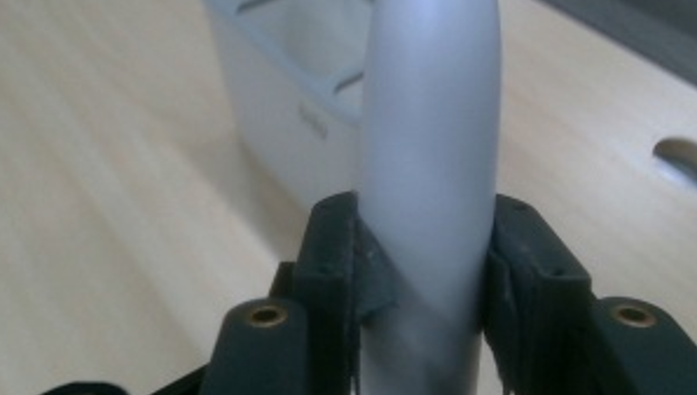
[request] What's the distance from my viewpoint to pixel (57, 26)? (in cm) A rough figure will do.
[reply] I'd say 42 cm.
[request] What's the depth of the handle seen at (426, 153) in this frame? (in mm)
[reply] 83 mm.
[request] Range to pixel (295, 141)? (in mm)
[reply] Somewhere near 263 mm.
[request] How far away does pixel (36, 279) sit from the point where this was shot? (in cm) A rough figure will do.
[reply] Somewhere near 29 cm.
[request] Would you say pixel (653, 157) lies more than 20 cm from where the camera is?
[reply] yep
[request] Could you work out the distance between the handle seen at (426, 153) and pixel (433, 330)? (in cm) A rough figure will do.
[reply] I get 3 cm.
